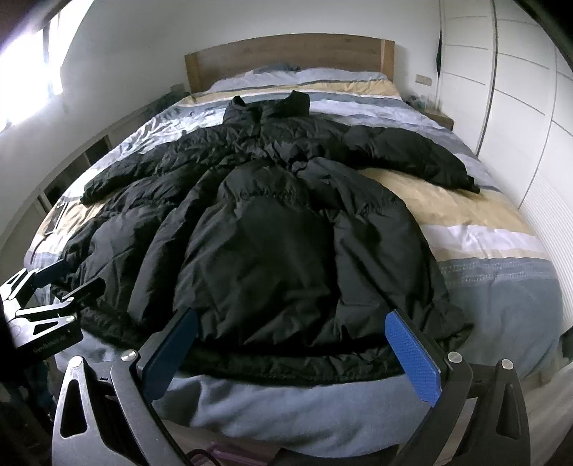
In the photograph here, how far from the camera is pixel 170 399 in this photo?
0.15 metres

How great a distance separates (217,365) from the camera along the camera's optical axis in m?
0.17

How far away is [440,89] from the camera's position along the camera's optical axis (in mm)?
1320

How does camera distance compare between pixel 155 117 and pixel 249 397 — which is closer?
pixel 249 397

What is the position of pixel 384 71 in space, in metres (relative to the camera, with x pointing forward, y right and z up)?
(1.323, 0.786, 1.470)

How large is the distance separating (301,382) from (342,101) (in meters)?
1.23

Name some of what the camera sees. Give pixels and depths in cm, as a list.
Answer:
- large black puffer jacket (279,233): 23.3 cm
- bed (466,222): 31.6 cm

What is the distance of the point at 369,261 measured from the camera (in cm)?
20.9

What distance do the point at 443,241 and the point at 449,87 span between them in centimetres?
197.7

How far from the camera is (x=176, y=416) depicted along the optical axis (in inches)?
5.67

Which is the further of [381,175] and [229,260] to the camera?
[381,175]

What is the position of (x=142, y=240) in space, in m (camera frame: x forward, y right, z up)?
(0.226, -0.186, 0.005)

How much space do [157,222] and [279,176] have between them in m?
0.18

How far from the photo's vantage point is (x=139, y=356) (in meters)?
0.06

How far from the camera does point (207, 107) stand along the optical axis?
43.65 inches

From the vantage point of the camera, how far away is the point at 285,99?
2.031 feet

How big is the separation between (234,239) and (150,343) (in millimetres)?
158

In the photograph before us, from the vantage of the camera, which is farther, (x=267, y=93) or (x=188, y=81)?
(x=188, y=81)
